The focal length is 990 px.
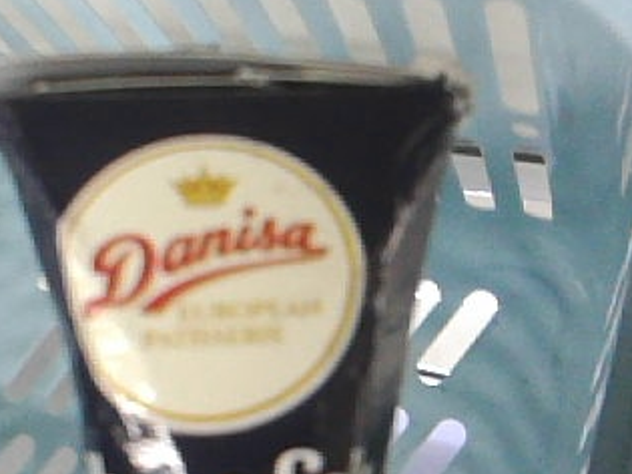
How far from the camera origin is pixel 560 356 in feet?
1.036

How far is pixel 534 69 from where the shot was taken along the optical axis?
0.207 metres

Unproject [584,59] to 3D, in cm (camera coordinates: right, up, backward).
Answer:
(4.9, 3.2, -18.9)

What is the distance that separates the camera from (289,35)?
224 mm

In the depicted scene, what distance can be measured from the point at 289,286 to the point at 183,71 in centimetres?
1.9

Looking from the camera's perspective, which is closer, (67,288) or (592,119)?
(67,288)

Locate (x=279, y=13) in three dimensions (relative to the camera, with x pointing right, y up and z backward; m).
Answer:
(-0.008, 0.047, -0.214)

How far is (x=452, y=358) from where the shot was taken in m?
0.331

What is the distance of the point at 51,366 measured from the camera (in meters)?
0.361

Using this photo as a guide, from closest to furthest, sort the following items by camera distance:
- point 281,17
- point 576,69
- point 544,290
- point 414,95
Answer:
point 414,95, point 576,69, point 281,17, point 544,290

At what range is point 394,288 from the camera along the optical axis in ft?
0.267

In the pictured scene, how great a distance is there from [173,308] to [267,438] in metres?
0.013

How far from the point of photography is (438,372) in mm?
332

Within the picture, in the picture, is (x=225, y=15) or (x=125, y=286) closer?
(x=125, y=286)

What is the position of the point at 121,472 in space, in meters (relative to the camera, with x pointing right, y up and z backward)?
(-0.015, -0.018, -0.075)

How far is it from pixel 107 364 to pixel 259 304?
13 mm

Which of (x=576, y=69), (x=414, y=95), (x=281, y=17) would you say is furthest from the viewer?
(x=281, y=17)

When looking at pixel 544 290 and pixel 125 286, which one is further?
pixel 544 290

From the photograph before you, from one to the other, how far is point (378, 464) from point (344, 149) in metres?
0.025

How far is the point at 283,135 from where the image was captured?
7.5 cm

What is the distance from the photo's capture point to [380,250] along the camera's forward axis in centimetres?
7.8

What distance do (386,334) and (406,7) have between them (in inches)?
5.10
